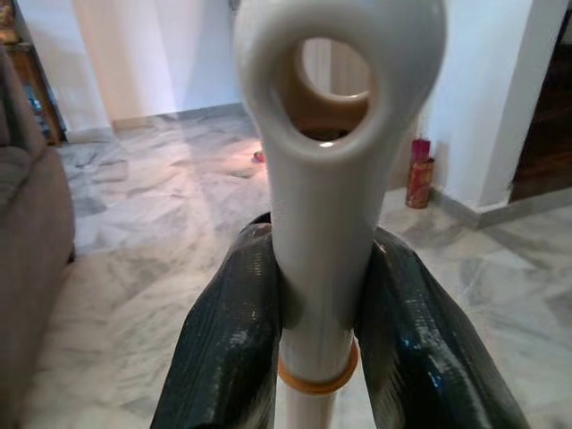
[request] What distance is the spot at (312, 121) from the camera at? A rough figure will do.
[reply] Looks like 6 centimetres.
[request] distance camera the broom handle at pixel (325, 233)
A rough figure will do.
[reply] I'd say 7 centimetres.
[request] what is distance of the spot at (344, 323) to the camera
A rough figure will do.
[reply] Roughly 8 centimetres from the viewpoint.
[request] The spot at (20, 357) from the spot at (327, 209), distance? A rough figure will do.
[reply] The distance is about 104 centimetres.
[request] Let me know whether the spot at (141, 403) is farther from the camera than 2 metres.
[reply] nope
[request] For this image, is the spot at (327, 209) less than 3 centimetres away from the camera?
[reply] nope
